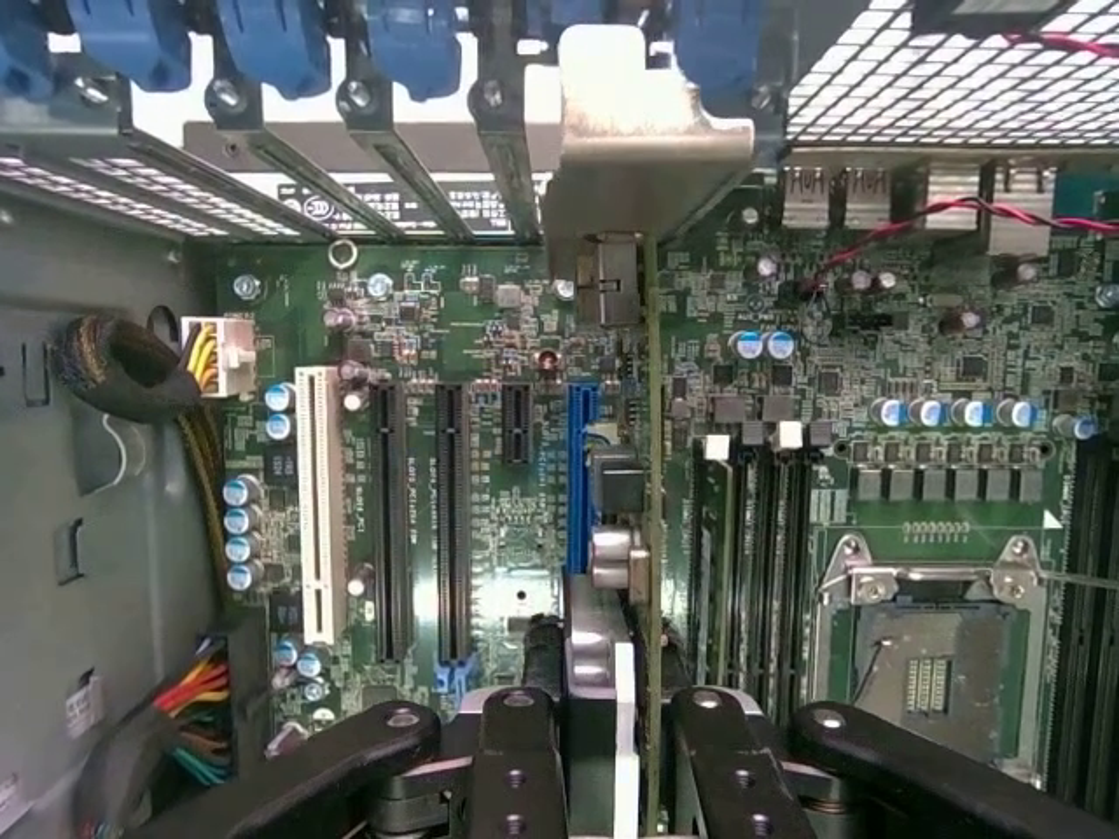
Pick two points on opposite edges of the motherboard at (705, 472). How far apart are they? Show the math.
Real span ~ 27.4 cm
Edge pixels: (223, 438), (1071, 499)
Apparent span = sqrt((1071 - 223)**2 + (499 - 438)**2) = 850 px
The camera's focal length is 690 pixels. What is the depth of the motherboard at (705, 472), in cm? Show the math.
Distance = focal length * real span / apparent span = 690 * 27.4 / 850 = 22.2 cm
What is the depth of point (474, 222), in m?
0.184
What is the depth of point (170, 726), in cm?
18.1
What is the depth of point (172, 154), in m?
0.121
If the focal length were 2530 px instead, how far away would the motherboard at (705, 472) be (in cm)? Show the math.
Distance = focal length * real span / apparent span = 2530 * 27.4 / 850 = 81.6 cm
